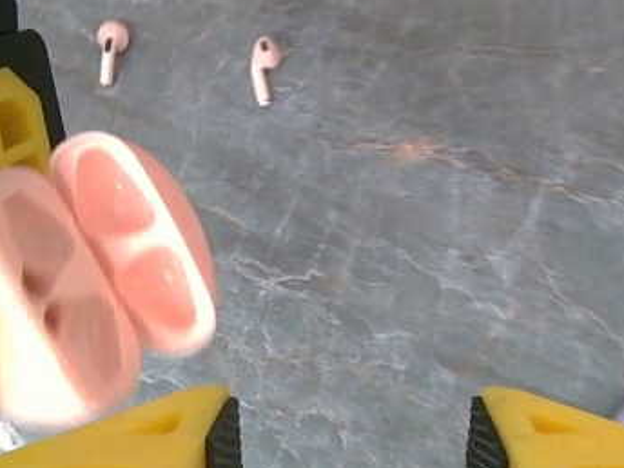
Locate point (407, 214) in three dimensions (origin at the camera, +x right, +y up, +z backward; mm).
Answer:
(44, 9, -325)

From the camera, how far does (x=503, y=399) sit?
0.284 ft

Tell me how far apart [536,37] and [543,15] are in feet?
0.04

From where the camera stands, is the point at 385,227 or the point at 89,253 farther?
the point at 385,227

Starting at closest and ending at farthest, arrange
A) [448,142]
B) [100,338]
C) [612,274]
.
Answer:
[100,338] < [612,274] < [448,142]

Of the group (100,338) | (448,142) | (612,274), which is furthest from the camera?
(448,142)

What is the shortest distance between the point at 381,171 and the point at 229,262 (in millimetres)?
83

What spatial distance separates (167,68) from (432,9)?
0.14 m

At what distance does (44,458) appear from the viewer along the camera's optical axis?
76 millimetres

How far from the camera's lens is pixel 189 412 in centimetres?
8.5

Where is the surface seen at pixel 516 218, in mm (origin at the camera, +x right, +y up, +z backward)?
(92, 7, -315)

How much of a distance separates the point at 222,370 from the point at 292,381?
3.3 centimetres

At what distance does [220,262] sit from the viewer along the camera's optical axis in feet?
1.11

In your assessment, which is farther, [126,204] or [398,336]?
[398,336]

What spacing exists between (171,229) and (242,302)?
19.3 cm

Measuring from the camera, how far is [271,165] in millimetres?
340

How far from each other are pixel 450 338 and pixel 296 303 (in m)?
0.07

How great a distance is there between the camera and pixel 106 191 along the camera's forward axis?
0.467ft

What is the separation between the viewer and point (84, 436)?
79mm

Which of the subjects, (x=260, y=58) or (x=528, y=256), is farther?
(x=260, y=58)

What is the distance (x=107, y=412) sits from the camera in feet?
0.45

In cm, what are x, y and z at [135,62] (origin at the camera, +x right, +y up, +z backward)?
(-9.1, 8.8, -36.3)

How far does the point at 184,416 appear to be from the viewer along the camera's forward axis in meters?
0.08
